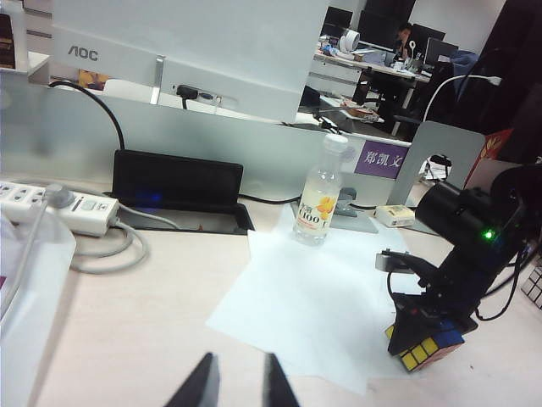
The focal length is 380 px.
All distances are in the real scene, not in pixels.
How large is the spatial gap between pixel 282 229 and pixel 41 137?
0.451 metres

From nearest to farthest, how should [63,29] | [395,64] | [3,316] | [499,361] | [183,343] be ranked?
[3,316], [183,343], [499,361], [63,29], [395,64]

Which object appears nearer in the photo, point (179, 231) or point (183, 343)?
point (183, 343)

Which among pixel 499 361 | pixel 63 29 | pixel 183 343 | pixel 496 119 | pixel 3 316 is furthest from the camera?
pixel 496 119

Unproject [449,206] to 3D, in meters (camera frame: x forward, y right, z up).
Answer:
(0.467, 0.207, -0.002)

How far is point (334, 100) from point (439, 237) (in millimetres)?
3730

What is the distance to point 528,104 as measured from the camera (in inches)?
39.78

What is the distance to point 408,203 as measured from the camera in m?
1.005

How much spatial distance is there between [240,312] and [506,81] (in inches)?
37.52

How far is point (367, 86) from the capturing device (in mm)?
4656

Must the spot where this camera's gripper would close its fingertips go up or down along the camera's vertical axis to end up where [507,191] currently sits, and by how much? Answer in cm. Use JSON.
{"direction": "up", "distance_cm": 5.3}

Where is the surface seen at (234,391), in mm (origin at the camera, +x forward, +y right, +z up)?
(416, -47, -201)

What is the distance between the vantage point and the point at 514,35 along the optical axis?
99.0 centimetres

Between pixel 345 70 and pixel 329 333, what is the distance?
14.751ft

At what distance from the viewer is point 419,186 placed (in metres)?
1.149

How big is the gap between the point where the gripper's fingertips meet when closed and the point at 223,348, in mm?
394

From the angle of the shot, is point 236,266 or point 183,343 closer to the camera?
point 183,343

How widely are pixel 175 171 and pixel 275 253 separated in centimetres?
23.9

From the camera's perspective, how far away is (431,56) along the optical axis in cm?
507.9

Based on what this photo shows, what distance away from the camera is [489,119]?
107.1 cm

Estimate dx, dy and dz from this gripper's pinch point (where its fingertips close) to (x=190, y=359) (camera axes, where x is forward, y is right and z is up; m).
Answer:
(0.342, -0.089, -0.138)

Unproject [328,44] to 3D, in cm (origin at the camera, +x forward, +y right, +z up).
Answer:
(471.0, 60.9, 195.2)

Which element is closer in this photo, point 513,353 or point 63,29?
point 513,353

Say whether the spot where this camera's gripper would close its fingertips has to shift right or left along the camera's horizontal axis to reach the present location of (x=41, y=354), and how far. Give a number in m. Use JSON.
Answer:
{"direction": "left", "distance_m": 0.224}

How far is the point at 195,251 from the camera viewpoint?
0.612m

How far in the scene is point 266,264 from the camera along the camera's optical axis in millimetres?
627

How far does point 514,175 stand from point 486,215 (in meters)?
0.052
